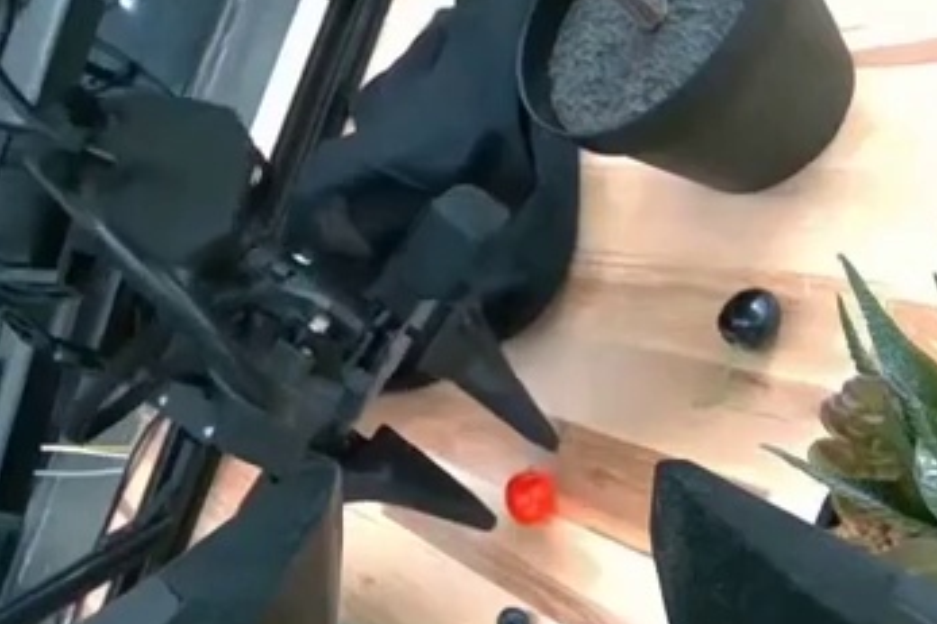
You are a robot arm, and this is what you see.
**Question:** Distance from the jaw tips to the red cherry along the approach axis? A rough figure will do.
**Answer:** About 26 cm, forward only.

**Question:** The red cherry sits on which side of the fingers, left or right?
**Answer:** Right.

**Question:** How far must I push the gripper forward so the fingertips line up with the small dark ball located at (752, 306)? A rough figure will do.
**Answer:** Around 24 cm forward.

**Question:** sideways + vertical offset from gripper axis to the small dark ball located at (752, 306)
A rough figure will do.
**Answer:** Go 12 cm to the right and 5 cm down.

